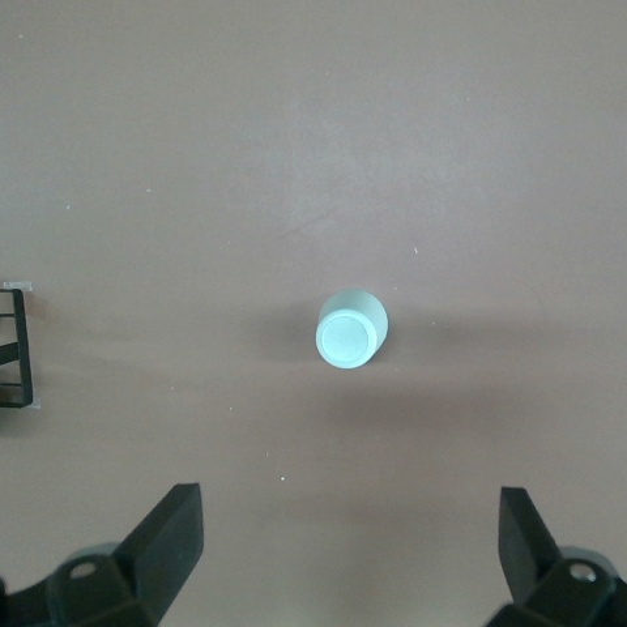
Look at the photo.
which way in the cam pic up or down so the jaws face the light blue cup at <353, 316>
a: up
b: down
a
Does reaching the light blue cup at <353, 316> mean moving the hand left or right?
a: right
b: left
b
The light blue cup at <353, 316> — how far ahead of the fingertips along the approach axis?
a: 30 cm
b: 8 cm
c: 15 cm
a
